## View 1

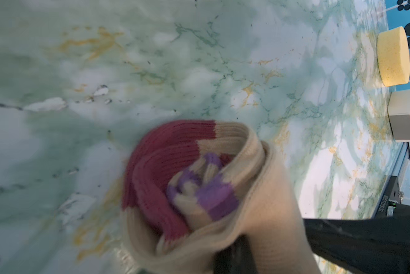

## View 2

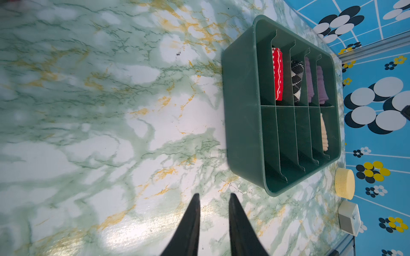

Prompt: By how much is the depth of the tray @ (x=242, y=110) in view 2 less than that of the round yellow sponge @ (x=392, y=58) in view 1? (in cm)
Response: 17.3

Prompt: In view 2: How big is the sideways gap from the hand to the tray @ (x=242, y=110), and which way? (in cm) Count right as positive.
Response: 4.5

